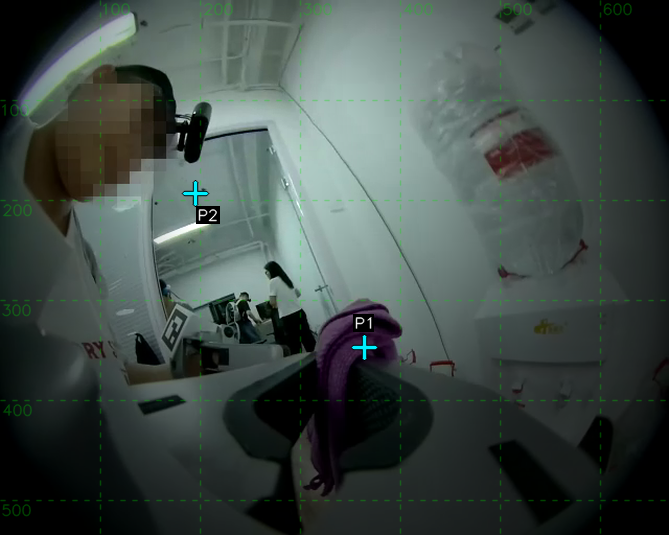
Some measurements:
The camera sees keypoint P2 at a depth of 94 inches.
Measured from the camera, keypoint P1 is 4 inches away.
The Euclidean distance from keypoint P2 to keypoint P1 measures 157 inches.
